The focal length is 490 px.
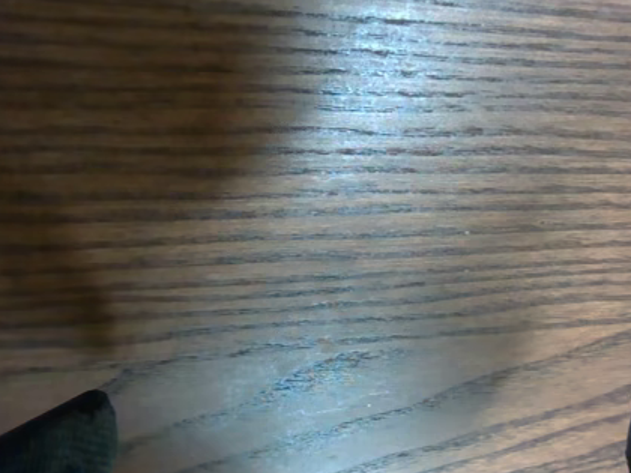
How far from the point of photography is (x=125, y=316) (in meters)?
0.109

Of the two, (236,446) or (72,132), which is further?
(236,446)

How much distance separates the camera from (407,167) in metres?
0.104

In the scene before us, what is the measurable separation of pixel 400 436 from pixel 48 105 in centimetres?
11.0

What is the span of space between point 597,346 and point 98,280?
0.125 m

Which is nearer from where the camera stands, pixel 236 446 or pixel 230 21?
pixel 230 21

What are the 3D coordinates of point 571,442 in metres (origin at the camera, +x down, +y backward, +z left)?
(0.061, -0.136, -0.076)

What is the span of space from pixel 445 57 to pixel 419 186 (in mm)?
27

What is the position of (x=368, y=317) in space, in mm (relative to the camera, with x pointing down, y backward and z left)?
(19, -115, -13)

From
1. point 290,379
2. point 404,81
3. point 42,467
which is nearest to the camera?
point 42,467

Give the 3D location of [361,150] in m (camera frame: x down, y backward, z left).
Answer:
(-0.018, -0.102, -0.010)

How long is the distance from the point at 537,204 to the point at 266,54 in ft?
0.225

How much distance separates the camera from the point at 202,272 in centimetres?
10.7

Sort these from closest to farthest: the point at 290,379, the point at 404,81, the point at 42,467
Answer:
the point at 42,467
the point at 404,81
the point at 290,379

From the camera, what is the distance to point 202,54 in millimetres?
94

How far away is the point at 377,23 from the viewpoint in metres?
0.094

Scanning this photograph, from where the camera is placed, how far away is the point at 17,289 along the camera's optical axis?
105 mm

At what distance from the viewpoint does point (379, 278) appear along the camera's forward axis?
11.2 cm

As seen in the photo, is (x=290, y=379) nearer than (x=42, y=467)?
No

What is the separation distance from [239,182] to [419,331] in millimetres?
56

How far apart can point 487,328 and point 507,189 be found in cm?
3.6

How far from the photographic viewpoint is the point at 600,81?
0.102m

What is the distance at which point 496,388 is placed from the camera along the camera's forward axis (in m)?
0.126
